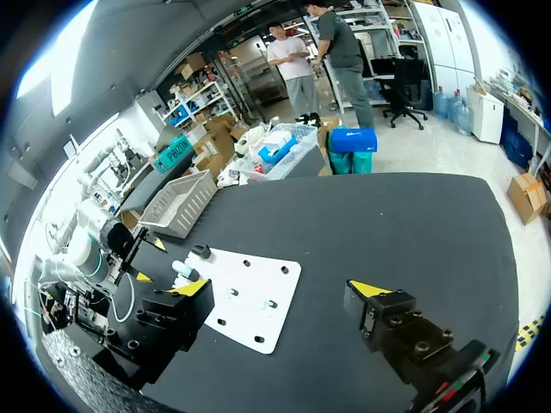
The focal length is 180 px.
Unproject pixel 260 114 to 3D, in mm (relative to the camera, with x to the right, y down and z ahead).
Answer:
(-414, -2244, 3523)

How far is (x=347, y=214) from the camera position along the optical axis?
12.82 inches

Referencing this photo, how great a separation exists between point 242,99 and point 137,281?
3534mm

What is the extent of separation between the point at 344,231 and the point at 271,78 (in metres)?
5.718

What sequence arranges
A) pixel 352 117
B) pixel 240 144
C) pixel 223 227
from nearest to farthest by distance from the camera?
pixel 223 227, pixel 240 144, pixel 352 117

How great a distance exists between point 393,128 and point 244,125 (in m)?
2.479

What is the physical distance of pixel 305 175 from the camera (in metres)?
0.796

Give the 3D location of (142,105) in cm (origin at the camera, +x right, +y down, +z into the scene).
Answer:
(-376.5, -305.3, 321.6)

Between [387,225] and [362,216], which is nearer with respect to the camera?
[387,225]

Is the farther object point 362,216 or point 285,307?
point 362,216

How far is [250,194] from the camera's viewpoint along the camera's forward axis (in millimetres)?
501

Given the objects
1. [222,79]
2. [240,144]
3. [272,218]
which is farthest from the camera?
[222,79]

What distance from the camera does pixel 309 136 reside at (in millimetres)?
719

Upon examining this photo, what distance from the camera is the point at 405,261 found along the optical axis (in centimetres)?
22.2

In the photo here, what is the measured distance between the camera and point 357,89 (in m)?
1.324

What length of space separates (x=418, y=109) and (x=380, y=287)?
2.830 meters

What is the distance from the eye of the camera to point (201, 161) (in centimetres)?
178.2

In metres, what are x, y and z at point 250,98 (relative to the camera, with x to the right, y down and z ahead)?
(-0.604, -2.510, 3.255)

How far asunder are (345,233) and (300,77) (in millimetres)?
1906

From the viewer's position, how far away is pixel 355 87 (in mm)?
1306

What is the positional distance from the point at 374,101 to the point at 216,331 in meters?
3.125

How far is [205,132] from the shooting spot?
2805 mm
